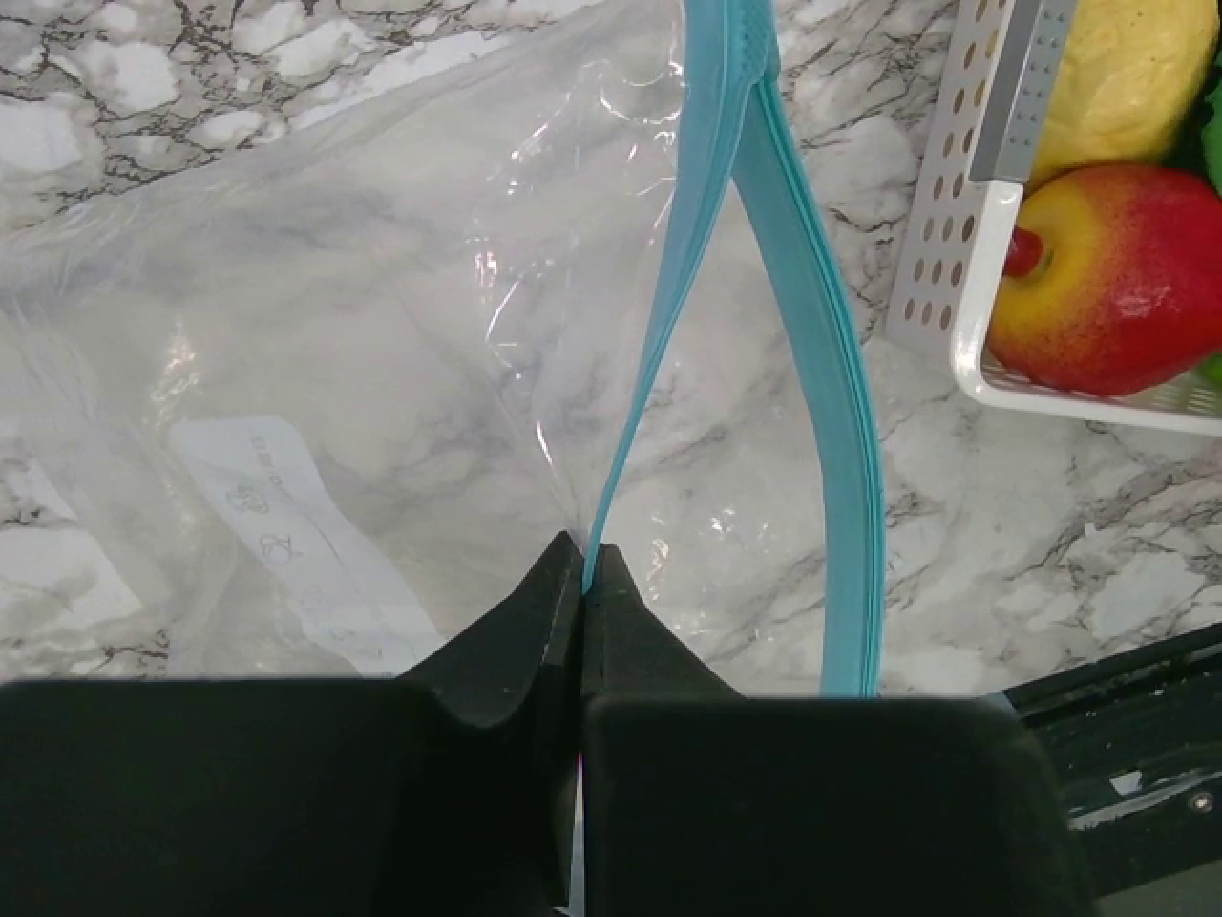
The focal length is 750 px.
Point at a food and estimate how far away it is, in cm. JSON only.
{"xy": [1110, 297], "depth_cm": 21.8}
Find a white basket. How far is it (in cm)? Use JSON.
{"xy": [1007, 42], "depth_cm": 21.4}
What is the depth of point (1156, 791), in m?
0.396
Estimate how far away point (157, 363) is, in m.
0.286
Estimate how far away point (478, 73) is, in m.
0.266
